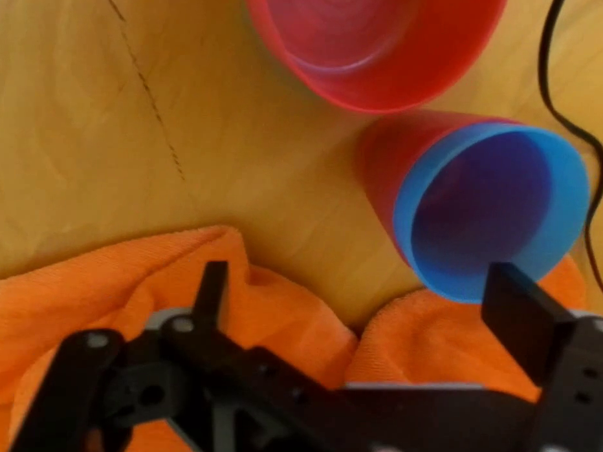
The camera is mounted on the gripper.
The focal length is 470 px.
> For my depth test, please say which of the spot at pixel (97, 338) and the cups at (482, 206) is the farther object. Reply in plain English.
The cups at (482, 206), by depth.
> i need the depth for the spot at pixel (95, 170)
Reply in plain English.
251 mm from the camera.
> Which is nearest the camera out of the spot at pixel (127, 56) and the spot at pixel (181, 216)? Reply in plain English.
The spot at pixel (127, 56) sits closer.
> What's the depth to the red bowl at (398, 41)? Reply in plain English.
It's roughly 241 mm from the lens.
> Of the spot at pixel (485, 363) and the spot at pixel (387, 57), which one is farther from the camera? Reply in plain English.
It's the spot at pixel (485, 363).
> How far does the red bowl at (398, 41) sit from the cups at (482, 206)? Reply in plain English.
95 mm or so.
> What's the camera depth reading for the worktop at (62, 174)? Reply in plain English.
Somewhere near 248 mm.
